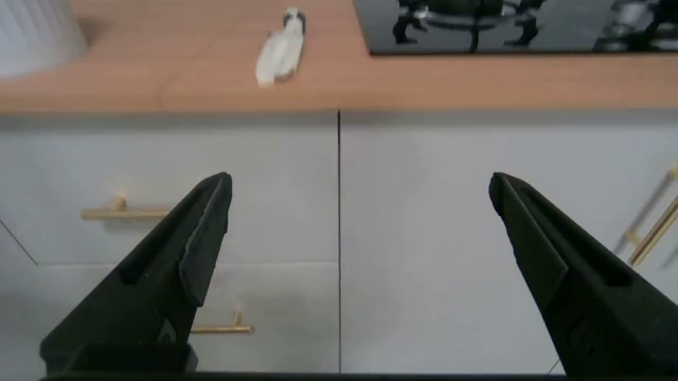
Query: Of the two, the spot at pixel <583, 313> and the spot at pixel <344, 134>, which is closest to the camera?
Result: the spot at pixel <583, 313>
Query: Please determine how far apart the spot at pixel <24, 88> and the spot at pixel <280, 144> are.
Result: 9.4 in
Query: i need the depth for the spot at pixel <24, 88>
Result: 12.6 in
Query: Find the distance between the spot at pixel <104, 114> and the camera.
Result: 13.1 in
Query: Checking: how far is the spot at pixel <280, 144> from my camera right now?
Result: 14.4 in
Query: How far into the scene is the spot at pixel <498, 88>, counting from the camera?
Result: 13.0 in
